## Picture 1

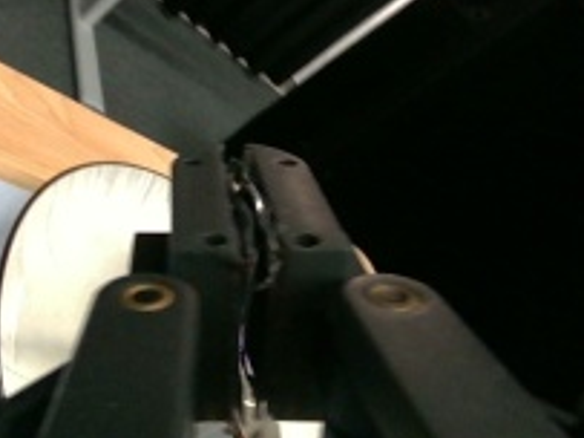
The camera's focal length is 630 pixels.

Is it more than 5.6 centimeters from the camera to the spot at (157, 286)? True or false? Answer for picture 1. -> true
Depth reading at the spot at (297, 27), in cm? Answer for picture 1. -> 259 centimeters
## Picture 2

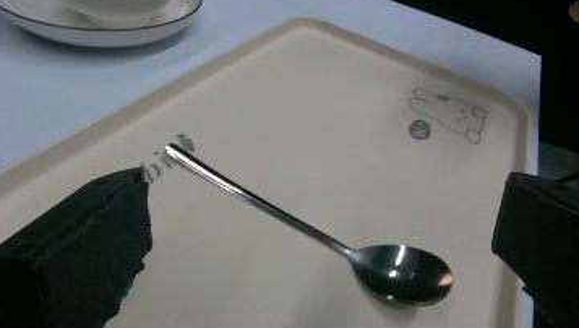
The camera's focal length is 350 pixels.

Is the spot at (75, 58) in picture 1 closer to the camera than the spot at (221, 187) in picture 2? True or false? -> false
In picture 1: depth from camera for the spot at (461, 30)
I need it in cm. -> 135 centimeters
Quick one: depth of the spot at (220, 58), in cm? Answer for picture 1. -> 248 centimeters
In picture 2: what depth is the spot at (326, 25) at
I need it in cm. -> 41 centimeters
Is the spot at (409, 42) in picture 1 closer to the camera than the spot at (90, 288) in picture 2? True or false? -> false
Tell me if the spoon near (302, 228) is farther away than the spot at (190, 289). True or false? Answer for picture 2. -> true
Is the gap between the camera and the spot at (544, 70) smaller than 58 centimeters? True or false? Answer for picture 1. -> false
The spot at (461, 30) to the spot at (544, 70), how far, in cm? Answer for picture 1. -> 18 centimeters
